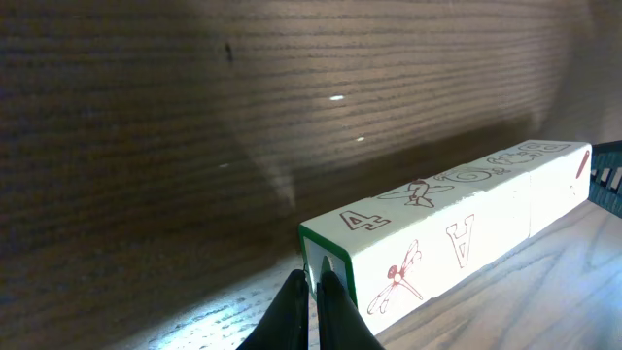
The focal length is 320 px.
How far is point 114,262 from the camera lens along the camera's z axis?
0.079 metres

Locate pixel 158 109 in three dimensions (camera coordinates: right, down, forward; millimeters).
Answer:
(-40, -17, 80)

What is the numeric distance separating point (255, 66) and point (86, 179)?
0.172ft

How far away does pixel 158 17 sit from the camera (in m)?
0.078

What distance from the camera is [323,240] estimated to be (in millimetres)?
94

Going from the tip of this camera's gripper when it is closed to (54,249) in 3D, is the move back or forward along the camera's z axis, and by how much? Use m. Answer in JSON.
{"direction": "back", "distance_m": 0.023}

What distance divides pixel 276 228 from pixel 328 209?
2.0cm

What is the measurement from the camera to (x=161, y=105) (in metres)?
0.081

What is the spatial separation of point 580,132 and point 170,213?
26.4 centimetres

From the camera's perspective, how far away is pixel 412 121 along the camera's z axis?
0.423ft

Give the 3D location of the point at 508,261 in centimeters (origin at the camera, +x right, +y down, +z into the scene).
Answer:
(11.7, 5.1, 18.7)

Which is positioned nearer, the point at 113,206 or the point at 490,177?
the point at 113,206

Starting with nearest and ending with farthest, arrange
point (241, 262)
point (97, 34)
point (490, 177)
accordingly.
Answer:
point (97, 34) < point (241, 262) < point (490, 177)

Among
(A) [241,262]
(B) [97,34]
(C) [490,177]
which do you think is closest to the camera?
(B) [97,34]

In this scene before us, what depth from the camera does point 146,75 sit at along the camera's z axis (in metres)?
0.078

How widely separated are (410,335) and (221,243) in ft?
0.347

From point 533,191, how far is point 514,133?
0.199 ft

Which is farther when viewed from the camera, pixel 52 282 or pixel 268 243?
pixel 268 243

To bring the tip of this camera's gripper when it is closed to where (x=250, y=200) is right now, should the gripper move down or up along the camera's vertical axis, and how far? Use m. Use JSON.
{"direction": "up", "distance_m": 0.026}

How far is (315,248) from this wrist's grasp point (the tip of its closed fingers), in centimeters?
1.2

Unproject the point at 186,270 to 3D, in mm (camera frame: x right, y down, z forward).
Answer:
(-36, 27, 89)

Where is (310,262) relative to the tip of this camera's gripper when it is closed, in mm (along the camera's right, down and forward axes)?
(0, -5, 9)

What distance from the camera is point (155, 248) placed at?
84 millimetres

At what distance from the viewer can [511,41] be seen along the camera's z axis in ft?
0.520

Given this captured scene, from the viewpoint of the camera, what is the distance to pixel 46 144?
0.228 ft
